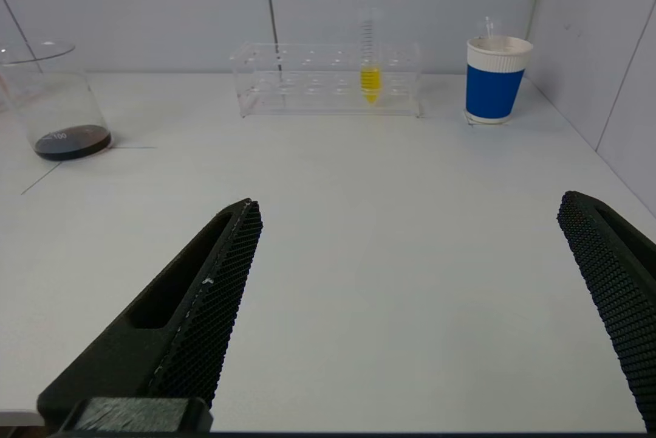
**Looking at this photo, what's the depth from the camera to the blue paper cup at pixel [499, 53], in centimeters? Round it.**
44 centimeters.

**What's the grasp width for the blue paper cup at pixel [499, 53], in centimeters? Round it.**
6 centimeters.

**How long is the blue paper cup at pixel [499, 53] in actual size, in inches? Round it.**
4 inches.

